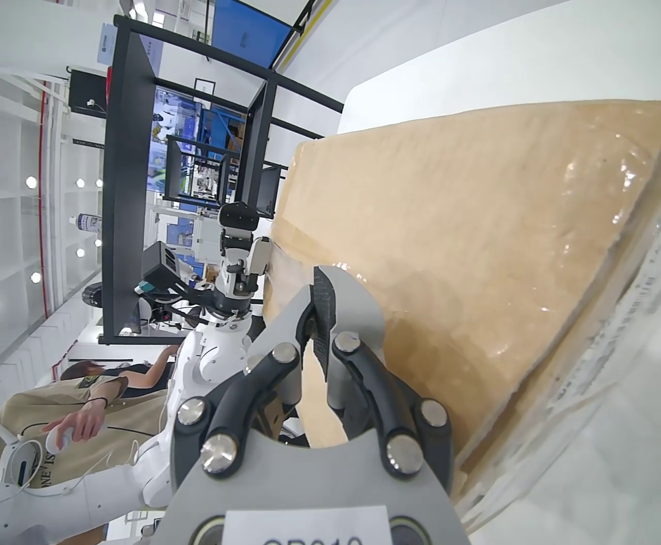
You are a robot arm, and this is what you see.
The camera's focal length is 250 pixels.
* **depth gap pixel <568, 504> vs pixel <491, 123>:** 6.5 cm
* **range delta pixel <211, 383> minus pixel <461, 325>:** 28.4 cm
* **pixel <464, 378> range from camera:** 9.3 cm
